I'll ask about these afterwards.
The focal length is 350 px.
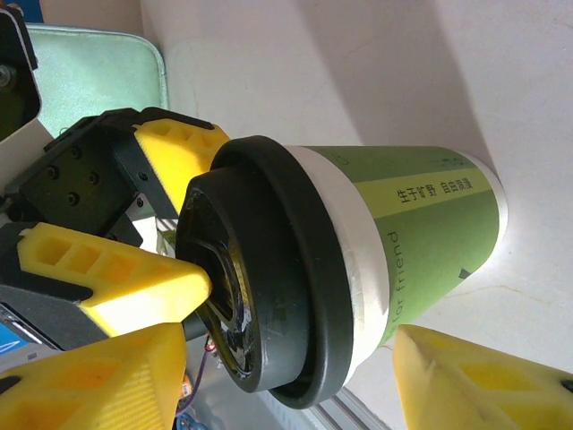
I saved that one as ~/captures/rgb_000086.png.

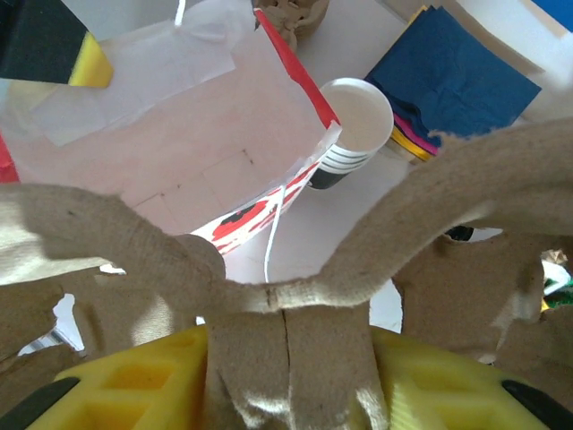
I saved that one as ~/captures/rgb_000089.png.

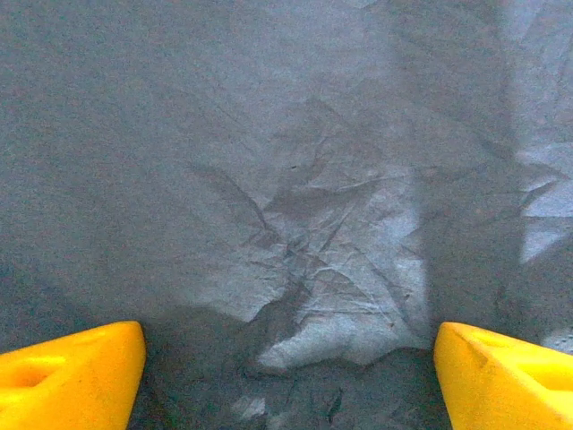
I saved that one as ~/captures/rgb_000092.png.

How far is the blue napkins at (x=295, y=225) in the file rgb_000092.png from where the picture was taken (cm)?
9cm.
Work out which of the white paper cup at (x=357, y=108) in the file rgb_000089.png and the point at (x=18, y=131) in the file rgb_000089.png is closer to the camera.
The nearer one is the point at (x=18, y=131) in the file rgb_000089.png.
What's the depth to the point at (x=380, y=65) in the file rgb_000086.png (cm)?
About 20cm from the camera.
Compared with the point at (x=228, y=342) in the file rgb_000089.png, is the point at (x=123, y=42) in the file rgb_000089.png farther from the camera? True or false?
True.
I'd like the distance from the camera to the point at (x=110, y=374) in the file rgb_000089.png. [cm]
Its depth is about 7cm.
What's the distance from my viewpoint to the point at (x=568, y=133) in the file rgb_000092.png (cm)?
I'd say 10cm.
